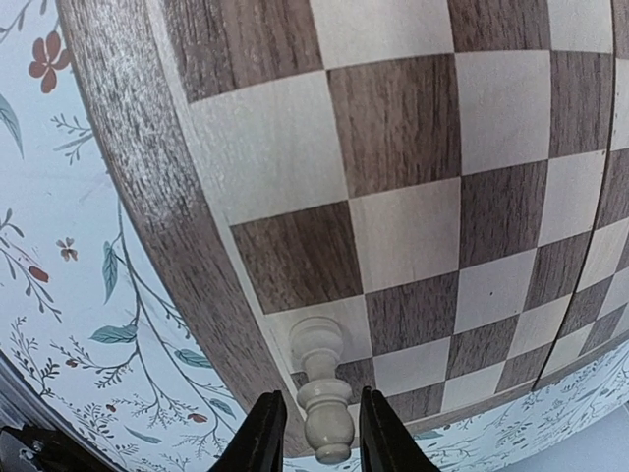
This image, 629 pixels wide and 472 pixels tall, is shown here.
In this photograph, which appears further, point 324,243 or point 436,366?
point 436,366

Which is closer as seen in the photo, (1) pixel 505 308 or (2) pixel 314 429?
(2) pixel 314 429

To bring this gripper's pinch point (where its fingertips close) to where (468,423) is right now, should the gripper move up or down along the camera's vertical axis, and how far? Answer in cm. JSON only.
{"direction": "down", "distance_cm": 9.2}

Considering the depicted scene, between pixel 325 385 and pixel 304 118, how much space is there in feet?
0.207

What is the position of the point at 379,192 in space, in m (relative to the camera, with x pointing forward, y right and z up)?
(0.079, 0.015, 0.010)

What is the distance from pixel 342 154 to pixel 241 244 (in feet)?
0.109

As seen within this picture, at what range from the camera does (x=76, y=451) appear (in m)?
0.190

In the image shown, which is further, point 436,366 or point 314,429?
point 436,366

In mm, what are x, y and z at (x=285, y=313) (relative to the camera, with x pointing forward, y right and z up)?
(96, -9, -23)

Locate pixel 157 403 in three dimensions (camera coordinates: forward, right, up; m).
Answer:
(0.157, -0.089, -0.095)

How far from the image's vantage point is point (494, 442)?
0.819 feet

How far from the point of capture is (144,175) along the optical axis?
71 mm

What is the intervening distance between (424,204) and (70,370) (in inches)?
7.57

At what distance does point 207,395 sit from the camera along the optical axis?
15.5cm

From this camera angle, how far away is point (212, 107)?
0.214 feet

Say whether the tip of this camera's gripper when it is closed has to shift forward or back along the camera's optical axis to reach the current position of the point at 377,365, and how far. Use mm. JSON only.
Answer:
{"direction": "forward", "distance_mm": 20}

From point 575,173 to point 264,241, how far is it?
0.095 metres

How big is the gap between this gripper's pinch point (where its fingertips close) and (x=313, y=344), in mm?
20

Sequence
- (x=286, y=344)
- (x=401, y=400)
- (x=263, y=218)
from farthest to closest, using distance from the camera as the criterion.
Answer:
(x=401, y=400) → (x=286, y=344) → (x=263, y=218)

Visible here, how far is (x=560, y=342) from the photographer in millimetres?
127

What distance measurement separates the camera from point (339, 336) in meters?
0.096

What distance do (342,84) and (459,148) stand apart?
0.107 ft

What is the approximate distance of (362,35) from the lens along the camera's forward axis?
0.060 meters

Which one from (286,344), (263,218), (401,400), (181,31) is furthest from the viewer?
(401,400)

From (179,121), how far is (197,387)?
0.447 ft

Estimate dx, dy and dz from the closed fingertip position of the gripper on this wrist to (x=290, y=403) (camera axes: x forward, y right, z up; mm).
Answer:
(28, -12, -15)

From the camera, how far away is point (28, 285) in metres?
0.111
